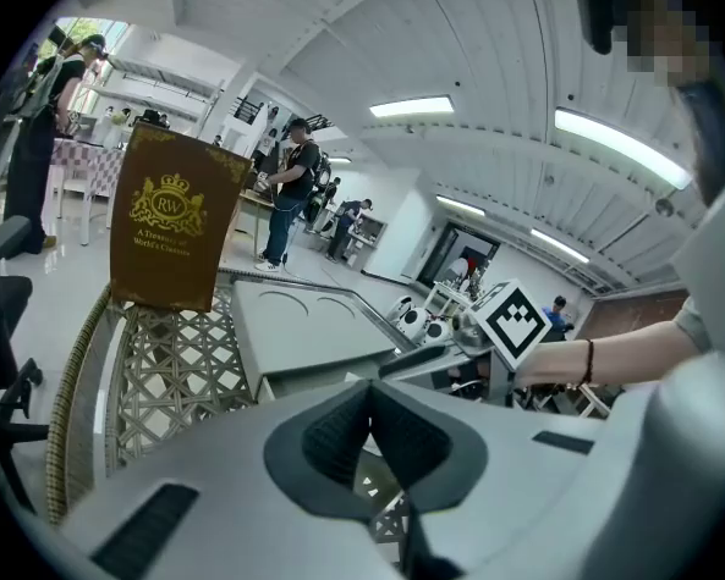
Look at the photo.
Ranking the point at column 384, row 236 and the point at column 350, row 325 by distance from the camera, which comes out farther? the point at column 384, row 236
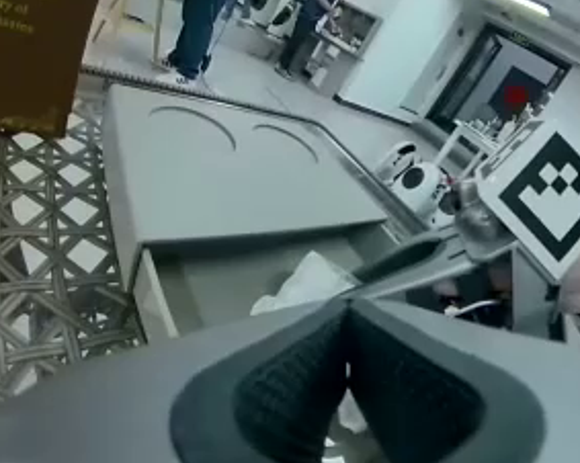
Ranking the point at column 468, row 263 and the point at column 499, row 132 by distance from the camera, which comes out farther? the point at column 499, row 132
